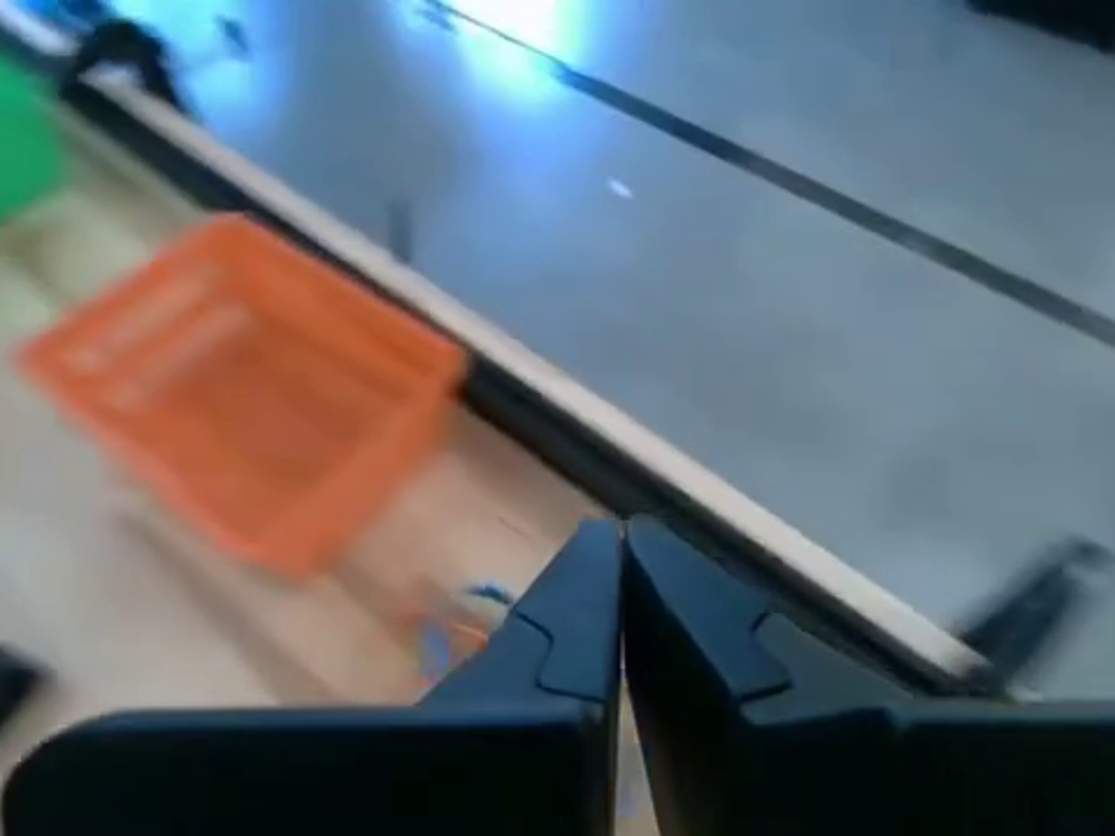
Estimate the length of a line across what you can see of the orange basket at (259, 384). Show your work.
True span: about 11.4 cm
Edges: (148, 487), (342, 277)
Apparent span = sqrt((342 - 148)^2 + (487 - 277)^2) = 286 px
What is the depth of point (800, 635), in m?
0.07
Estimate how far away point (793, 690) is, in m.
0.06
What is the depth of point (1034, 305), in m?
1.55
